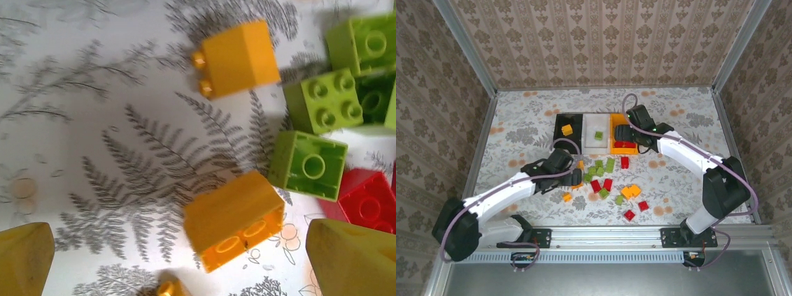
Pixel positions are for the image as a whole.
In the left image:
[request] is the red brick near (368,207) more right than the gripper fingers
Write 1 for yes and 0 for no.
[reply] 1
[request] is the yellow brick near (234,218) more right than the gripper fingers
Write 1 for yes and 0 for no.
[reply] 1
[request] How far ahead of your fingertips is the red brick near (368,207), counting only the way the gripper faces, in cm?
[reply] 4.8
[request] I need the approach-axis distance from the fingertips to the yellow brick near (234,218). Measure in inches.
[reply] 1.1
